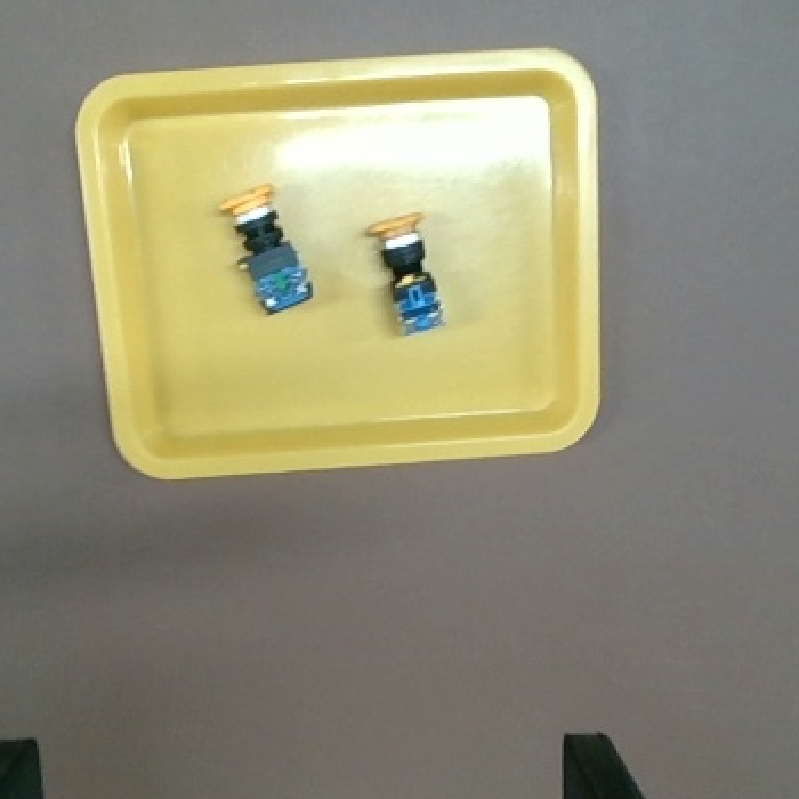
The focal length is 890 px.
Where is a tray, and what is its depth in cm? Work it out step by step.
Pixel: (480, 142)
Edges: (95, 280), (596, 246)
Size in pixels = √((596 − 95)² + (280 − 246)²) = 502 px
True size ≈ 33.2 cm
Distance from the camera = focal length × true size ÷ size in pixels = 890 × 33.2 ÷ 502 = 58.9 cm
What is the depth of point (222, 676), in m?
0.671
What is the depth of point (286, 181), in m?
0.596
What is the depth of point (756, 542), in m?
0.655
